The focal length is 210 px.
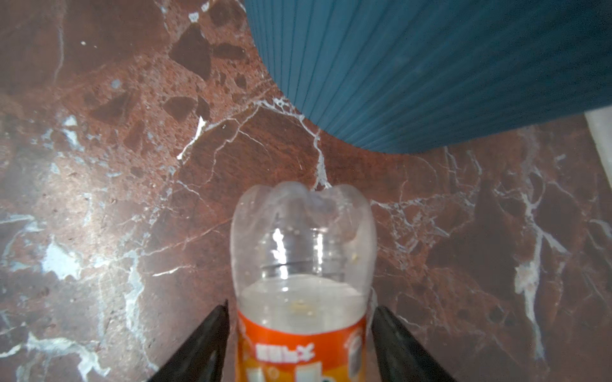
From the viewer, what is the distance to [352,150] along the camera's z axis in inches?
5.52

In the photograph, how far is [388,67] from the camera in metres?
0.066

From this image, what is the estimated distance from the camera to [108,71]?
0.122 metres

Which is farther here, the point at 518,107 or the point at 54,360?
the point at 54,360

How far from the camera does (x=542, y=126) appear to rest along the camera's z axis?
0.163m

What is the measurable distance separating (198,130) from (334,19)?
0.096 meters

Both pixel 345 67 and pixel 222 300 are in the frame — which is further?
pixel 222 300

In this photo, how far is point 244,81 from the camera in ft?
0.435

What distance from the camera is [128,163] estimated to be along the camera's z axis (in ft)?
0.396

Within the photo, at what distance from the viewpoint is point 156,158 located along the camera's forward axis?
123 mm

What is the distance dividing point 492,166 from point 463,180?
0.026 metres

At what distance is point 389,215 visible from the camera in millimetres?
141

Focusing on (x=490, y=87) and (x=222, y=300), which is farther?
(x=222, y=300)

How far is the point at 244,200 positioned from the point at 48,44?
133 millimetres

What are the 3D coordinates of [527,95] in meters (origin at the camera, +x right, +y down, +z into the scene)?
(0.066, -0.026, 0.062)

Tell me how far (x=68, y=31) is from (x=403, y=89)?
17.8 centimetres

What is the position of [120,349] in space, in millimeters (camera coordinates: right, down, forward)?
(-95, 79, 115)
